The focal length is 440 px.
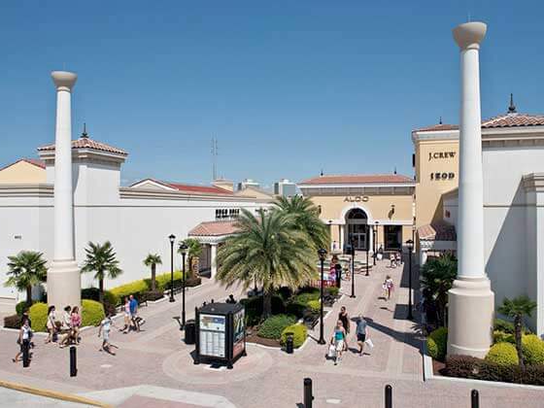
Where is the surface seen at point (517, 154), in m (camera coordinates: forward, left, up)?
(18.37, -10.24, 2.04)

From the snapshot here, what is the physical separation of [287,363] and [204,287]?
1630 cm

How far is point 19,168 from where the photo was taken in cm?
3159

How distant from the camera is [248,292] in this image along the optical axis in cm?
2866

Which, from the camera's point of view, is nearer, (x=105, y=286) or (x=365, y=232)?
(x=105, y=286)

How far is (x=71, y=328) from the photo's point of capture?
17.9 m

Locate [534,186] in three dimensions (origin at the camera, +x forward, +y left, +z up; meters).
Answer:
(16.55, -9.89, 0.67)

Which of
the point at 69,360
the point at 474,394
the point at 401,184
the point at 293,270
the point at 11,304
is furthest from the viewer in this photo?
the point at 401,184

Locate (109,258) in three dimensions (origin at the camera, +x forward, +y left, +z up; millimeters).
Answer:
(23137, 8408, -2843)

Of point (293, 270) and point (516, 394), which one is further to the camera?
point (293, 270)

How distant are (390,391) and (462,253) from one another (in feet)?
20.5

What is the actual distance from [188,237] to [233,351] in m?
20.0

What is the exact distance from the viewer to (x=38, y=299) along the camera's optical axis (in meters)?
23.0

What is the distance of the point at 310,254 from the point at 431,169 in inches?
1081

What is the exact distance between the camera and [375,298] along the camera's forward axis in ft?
89.5

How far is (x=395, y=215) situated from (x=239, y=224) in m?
33.3

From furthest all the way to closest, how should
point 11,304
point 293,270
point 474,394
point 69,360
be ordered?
1. point 11,304
2. point 293,270
3. point 69,360
4. point 474,394

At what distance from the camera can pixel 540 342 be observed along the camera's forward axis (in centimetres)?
1496

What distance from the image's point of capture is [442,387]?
1346 centimetres

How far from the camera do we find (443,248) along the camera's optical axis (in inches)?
1062

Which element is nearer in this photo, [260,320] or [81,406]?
[81,406]

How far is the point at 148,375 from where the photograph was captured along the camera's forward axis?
1478 centimetres

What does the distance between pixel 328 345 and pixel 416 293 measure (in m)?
12.6
